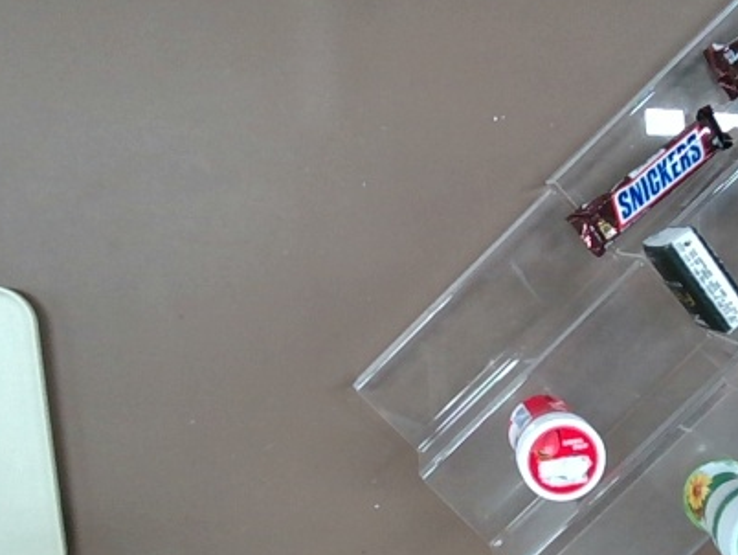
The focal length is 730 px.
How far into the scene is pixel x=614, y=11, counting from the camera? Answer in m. Looks like 0.584 meters.
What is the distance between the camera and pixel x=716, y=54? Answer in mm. Looks like 529 millimeters.
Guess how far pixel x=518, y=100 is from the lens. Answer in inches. 23.4 inches from the camera.
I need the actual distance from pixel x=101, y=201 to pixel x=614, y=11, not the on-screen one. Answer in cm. 43.9 centimeters or so.
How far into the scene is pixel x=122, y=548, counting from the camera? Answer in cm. I'd estimate 64.3 centimeters.
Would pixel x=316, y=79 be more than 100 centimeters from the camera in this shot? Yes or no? no
